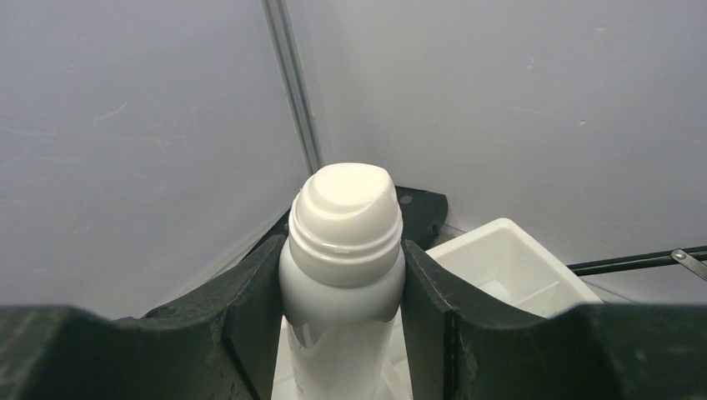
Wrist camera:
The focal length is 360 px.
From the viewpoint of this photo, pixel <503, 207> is 55.2 cm away.
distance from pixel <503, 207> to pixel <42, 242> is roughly 65.7 cm
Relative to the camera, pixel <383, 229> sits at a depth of 10.2 cm.
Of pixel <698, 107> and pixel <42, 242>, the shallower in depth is pixel <698, 107>.
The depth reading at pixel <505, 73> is 43.1 cm.
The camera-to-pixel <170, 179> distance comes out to 58.6 cm.
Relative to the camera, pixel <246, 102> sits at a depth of 64.0 cm.
